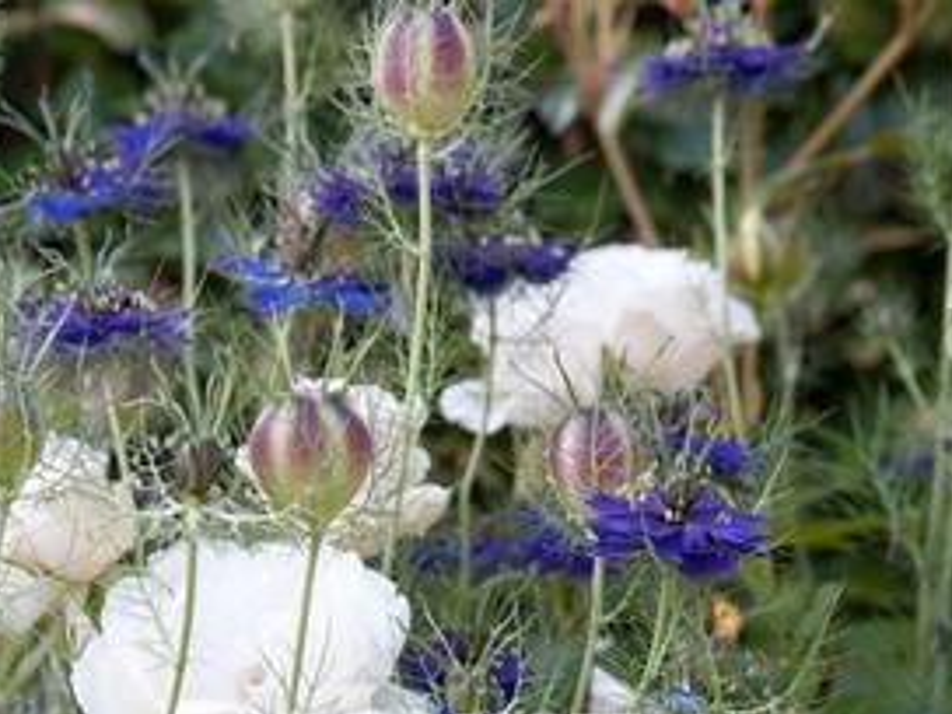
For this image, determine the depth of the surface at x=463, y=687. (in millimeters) Roughly 926 millimeters from the viewpoint.
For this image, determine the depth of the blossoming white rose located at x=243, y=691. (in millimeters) Roughly 922 millimeters from the viewpoint.
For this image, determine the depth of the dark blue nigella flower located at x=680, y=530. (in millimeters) Roughly 878 millimeters from the viewpoint.
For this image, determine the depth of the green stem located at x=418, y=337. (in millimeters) Roughly 912 millimeters from the viewpoint.
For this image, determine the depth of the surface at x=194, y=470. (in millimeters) Roughly 864 millimeters from the viewpoint.
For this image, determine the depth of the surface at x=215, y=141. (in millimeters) Roughly 1175 millimeters from the viewpoint.
